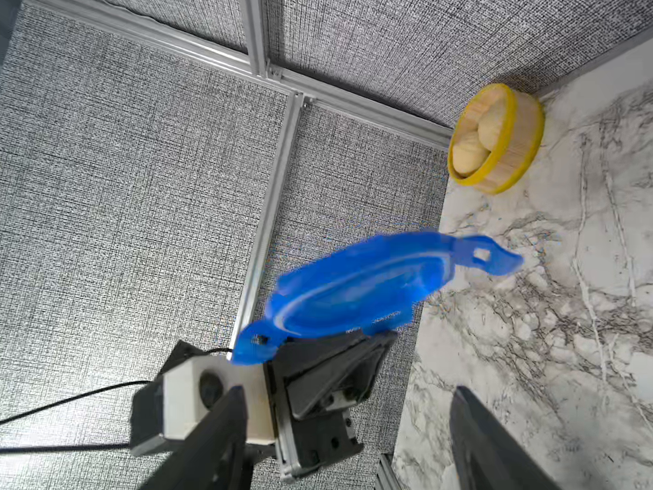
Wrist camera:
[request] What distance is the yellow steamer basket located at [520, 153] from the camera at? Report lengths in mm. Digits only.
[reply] 447
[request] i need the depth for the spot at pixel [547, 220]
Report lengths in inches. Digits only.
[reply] 15.9
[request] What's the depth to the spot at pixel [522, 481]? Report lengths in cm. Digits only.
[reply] 5.9
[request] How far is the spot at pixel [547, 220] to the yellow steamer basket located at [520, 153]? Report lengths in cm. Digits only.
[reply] 10.9
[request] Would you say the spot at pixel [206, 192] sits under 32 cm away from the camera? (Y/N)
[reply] N
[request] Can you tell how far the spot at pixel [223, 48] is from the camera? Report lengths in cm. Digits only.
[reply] 64.8
